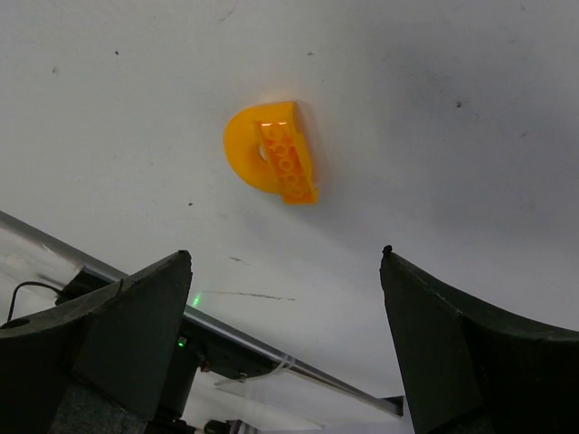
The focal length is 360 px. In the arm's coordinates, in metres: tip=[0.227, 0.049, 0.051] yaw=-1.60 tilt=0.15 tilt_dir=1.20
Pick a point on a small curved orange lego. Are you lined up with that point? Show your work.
Small curved orange lego: at (266, 148)
Going straight down, the gripper lands at: (295, 206)
Offset right in the image ≈ -0.012 m
Offset up in the image ≈ 0.032 m
Image right, in the arm's axes = (cos(yaw), sin(yaw)) = (cos(-1.60), sin(-1.60)) = (-0.029, -1.000)
Image up, in the arm's axes = (-sin(yaw), cos(yaw)) = (1.000, -0.029)
Move = offset right × image right + offset up × image up = -0.012 × (-0.029, -1.000) + 0.032 × (1.000, -0.029) = (0.032, 0.011) m
Target = tip + move = (0.227, 0.049) + (0.032, 0.011) = (0.259, 0.060) m
Length of the move = √(0.032² + 0.011²) = 0.034 m
Lined up (within 0.02 m)? 0.034 ≥ 0.02, so no
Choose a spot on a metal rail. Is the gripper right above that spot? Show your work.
Metal rail: at (95, 267)
Going straight down, the gripper lands at: (295, 206)
Offset right in the image ≈ -0.154 m
Offset up in the image ≈ -0.098 m
Image right, in the arm's axes = (cos(yaw), sin(yaw)) = (cos(-1.60), sin(-1.60)) = (-0.029, -1.000)
Image up, in the arm's axes = (-sin(yaw), cos(yaw)) = (1.000, -0.029)
Move = offset right × image right + offset up × image up = -0.154 × (-0.029, -1.000) + (-0.098) × (1.000, -0.029) = (-0.094, 0.157) m
Target = tip + move = (0.227, 0.049) + (-0.094, 0.157) = (0.133, 0.206) m
Length of the move = √((-0.094)² + 0.157²) = 0.183 m
Lined up (within 0.02 m)? 0.183 ≥ 0.02, so no
